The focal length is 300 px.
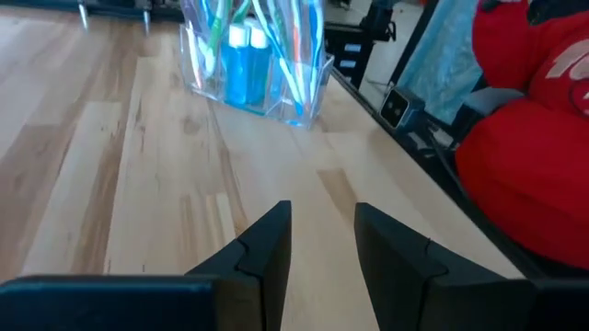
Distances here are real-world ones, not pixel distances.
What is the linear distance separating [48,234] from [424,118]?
389 millimetres

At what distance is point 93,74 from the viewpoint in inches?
14.01

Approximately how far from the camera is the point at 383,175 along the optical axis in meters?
0.307

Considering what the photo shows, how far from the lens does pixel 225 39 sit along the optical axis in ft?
1.109

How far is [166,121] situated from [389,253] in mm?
294

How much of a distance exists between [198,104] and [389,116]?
0.239m

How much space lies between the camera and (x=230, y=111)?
0.347m

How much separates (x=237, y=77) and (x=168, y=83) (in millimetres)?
92

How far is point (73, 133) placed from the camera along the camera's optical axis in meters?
0.271

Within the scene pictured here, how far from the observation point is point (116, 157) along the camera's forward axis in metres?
0.258

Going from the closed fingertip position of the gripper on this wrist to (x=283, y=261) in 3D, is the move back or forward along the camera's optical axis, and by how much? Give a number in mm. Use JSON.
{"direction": "back", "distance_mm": 26}

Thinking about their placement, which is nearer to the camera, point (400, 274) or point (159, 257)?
point (400, 274)

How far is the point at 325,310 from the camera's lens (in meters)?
0.188

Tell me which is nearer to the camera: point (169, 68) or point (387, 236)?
point (387, 236)

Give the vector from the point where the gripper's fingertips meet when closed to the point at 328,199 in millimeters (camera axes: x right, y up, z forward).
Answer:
(18, -10, 156)

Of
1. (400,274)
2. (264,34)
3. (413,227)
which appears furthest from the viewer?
(264,34)

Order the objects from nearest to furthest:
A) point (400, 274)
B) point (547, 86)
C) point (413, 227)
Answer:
1. point (400, 274)
2. point (413, 227)
3. point (547, 86)

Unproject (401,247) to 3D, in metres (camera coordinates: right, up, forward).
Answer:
(0.025, -0.019, 0.070)

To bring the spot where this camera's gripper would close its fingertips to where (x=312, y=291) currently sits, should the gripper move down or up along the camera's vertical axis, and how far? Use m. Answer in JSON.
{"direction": "down", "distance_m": 0.063}

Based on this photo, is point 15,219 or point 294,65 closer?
point 15,219

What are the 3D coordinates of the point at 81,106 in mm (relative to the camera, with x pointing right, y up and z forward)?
(-222, 64, 305)

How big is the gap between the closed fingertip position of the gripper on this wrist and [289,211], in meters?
0.019

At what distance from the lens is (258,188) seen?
0.856 ft

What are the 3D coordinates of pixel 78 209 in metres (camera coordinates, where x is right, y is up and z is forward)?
(-0.156, -0.030, 0.212)

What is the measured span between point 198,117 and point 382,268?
0.292m

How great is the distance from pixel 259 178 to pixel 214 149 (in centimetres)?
5.8

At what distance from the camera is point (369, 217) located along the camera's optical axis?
0.090m
